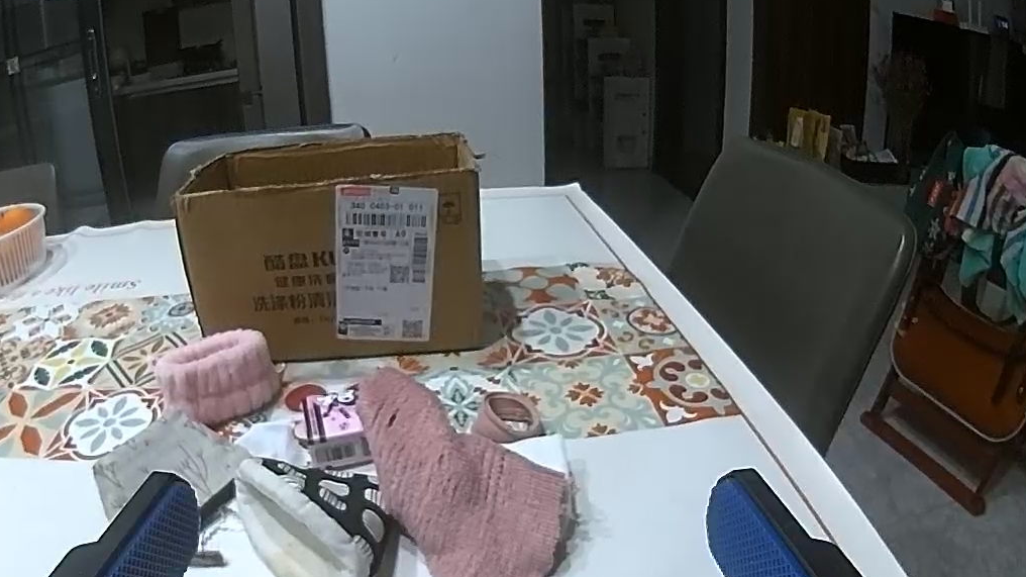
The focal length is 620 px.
Can you confirm whether the brown cardboard box at [260, 237] is narrower than 92 mm?
A) No
B) Yes
A
Imagine someone sliding the brown cardboard box at [260, 237] over to the fuzzy mauve towel at [484, 515]. Right or left, in the image?
A) left
B) right
B
Which is true of the brown cardboard box at [260, 237] compared with the fuzzy mauve towel at [484, 515]: it is farther from the camera, or it is closer to the camera?
A) farther
B) closer
A
Image-space vertical direction needed to move the fuzzy mauve towel at [484, 515] onto the brown cardboard box at [260, 237]: up or down?
A) up
B) down
A
